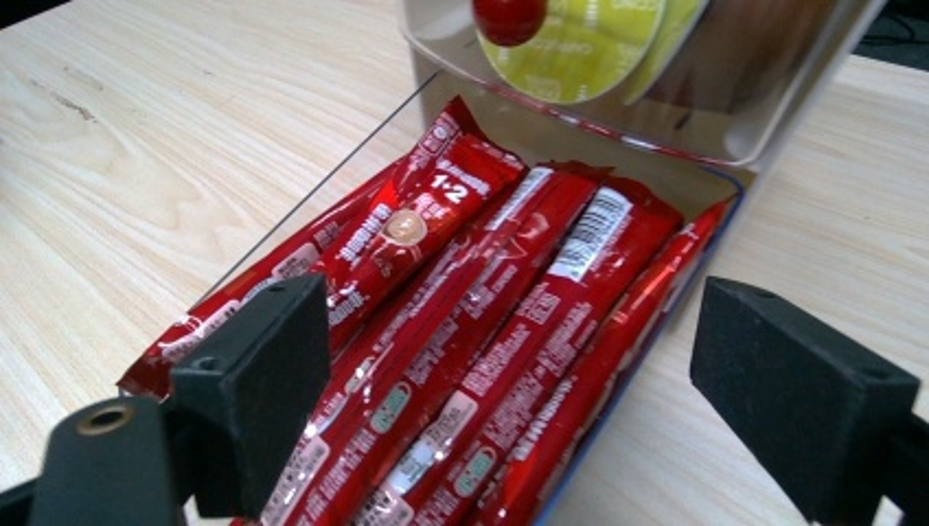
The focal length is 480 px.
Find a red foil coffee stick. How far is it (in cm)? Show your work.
Position in the image: (511, 502)
Edge pixels: (583, 353), (621, 379)
Size in the image = √((621 − 583)² + (379 − 353)²) = 46 px
True size ≈ 1.1 cm
Distance from the camera = focal length × true size / size in the image = 480 × 1.1 / 46 = 11.5 cm
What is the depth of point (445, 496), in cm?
11.8
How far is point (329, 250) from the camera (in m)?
0.160
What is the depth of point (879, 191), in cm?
24.8
